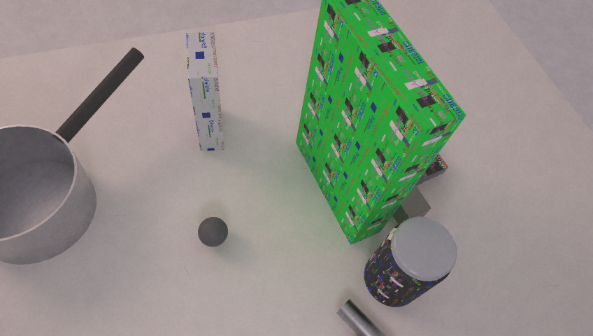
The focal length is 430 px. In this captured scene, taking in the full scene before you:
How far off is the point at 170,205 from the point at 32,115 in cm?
28.9

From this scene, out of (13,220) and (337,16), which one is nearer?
(337,16)

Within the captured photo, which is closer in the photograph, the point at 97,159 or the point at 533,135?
the point at 97,159

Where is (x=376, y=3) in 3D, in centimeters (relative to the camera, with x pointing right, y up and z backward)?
(8.8, 18.0, -47.1)

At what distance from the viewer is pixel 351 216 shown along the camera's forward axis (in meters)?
0.61

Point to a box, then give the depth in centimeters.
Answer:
(205, 89), 57.7 centimeters

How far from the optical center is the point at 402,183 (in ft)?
1.65

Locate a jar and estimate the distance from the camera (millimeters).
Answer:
(410, 261), 497 millimeters

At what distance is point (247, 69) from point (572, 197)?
0.62 metres

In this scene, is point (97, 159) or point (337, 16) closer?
point (337, 16)

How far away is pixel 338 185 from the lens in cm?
61.9

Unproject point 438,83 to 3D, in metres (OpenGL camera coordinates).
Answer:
(0.139, 0.083, -0.421)

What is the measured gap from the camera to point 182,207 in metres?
0.66

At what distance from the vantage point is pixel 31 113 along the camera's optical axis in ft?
2.33

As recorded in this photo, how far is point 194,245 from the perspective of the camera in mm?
628

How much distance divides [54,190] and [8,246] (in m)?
0.13

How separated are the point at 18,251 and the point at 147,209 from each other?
0.559 feet

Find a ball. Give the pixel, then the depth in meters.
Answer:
[212, 232], 0.598 meters

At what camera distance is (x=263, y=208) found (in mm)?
668

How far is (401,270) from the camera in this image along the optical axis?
50.8 cm
